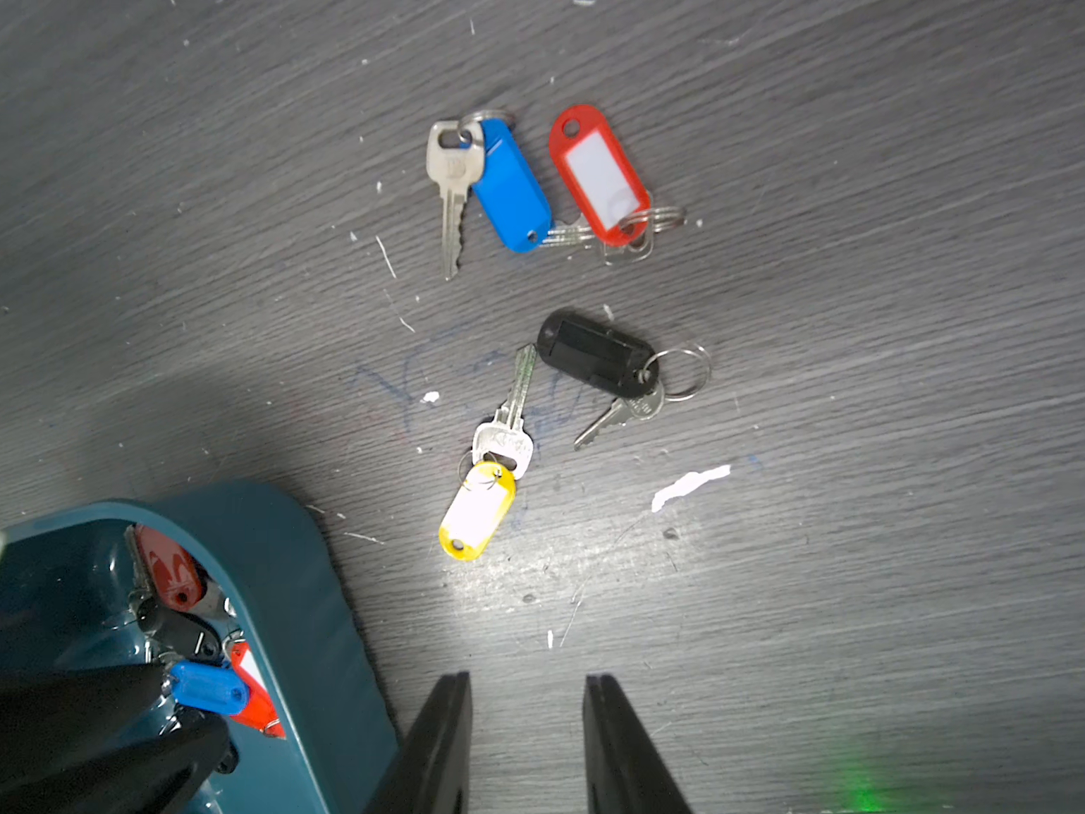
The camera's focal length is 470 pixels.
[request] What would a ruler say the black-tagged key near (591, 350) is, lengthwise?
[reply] 47 millimetres.
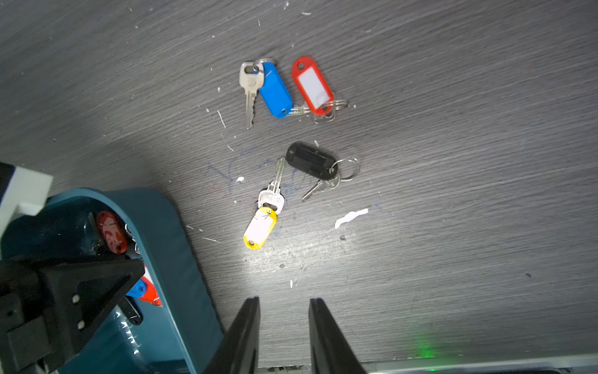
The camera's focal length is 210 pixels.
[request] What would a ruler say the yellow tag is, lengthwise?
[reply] 48 millimetres.
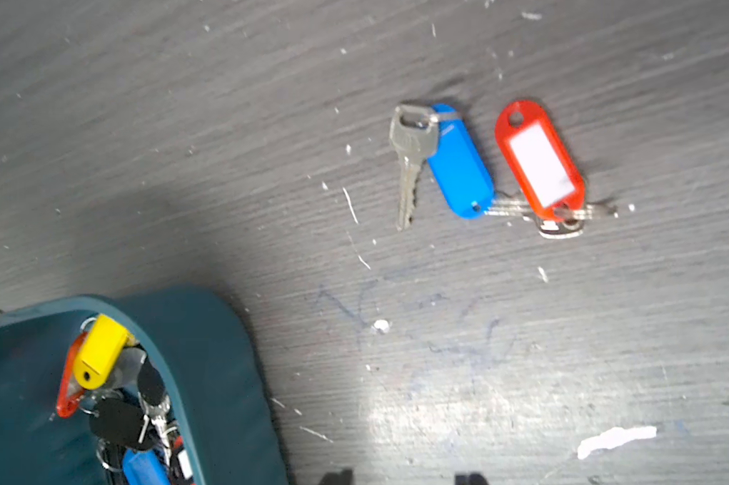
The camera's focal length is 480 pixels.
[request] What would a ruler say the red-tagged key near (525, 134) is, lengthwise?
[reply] 46 millimetres.
